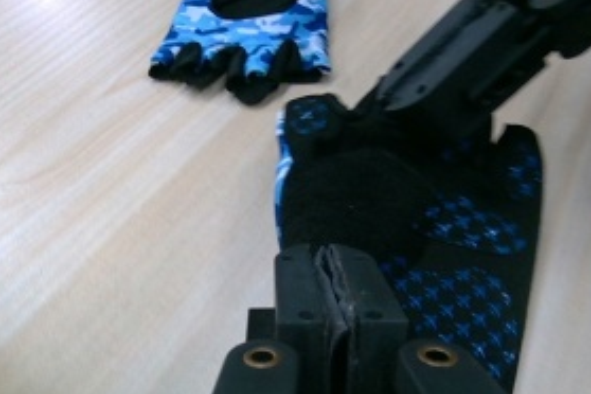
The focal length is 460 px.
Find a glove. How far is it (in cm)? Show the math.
Position in the image: (248, 37)
Endpoints: (157, 50), (325, 50)
Apparent size = 325 - 157 = 168 px
True size ≈ 8.4 cm
Distance from the camera = focal length · true size / apparent size = 460 · 8.4 / 168 = 23.0 cm
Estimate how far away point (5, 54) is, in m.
0.261
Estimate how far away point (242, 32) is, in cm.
23.5
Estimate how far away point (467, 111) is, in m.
0.128
